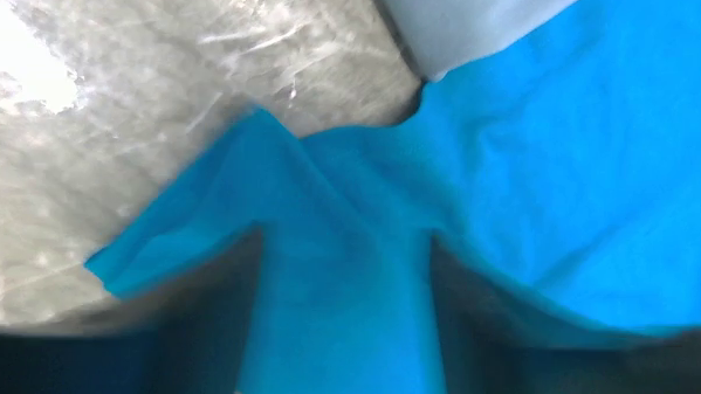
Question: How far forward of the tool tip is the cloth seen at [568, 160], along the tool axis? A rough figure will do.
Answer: Looks like 9 centimeters.

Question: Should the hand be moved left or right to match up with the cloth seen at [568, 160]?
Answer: The answer is right.

